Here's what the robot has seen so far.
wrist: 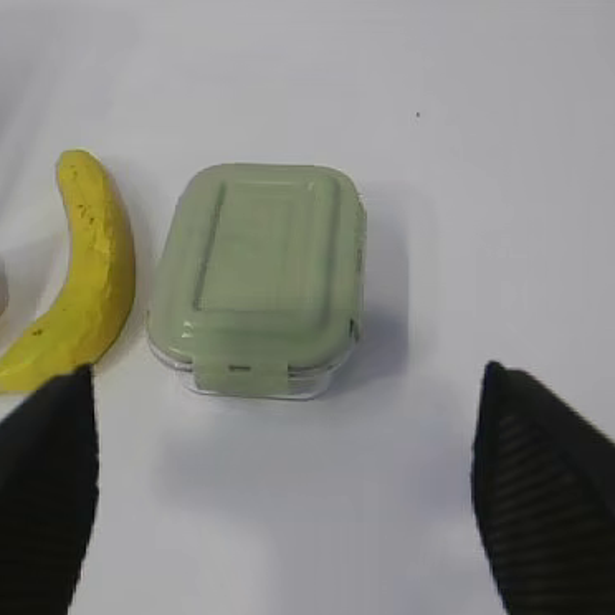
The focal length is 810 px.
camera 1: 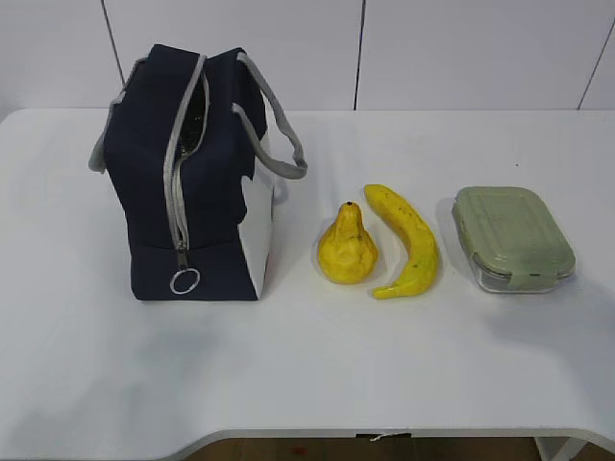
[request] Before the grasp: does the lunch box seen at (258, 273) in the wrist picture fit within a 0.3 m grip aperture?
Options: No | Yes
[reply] Yes
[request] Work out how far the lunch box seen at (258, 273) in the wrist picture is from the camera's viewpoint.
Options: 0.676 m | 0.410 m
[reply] 0.410 m
